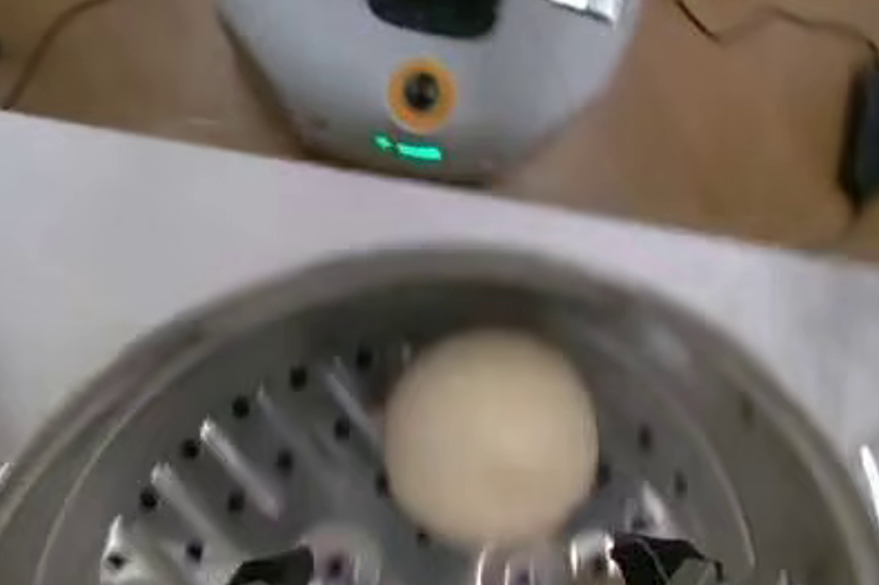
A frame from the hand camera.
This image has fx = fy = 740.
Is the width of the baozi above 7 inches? No.
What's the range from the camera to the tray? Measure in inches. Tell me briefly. Close to 10.4 inches.
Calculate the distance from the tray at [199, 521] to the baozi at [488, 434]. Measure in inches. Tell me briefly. Close to 4.3 inches.
